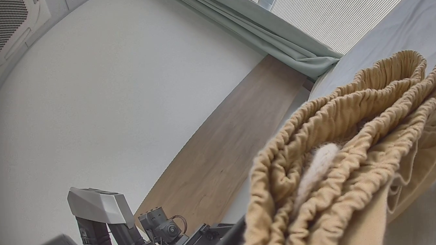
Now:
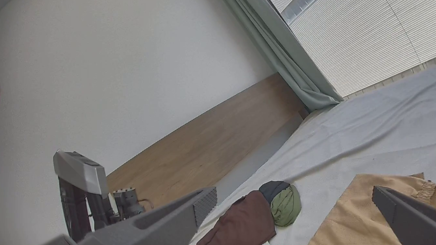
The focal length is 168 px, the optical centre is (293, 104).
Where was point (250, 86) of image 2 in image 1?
[246, 77]
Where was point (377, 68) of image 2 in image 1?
[365, 8]
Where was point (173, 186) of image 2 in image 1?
[201, 201]
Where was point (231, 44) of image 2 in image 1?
[213, 45]
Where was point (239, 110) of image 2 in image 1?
[242, 104]
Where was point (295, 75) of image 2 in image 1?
[286, 49]
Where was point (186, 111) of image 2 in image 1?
[189, 123]
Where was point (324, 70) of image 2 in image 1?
[312, 33]
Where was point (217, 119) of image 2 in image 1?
[223, 120]
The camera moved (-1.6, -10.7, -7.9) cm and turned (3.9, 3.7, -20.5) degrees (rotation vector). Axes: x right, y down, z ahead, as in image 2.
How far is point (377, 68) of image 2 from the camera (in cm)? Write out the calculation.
Match in image 1: (365, 8)
Lens distortion: too large to triangulate
Depth by eye ~ 109.2 cm
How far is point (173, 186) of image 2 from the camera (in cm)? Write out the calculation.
Match in image 1: (201, 201)
Lens distortion: too large to triangulate
Depth by eye ~ 72.7 cm
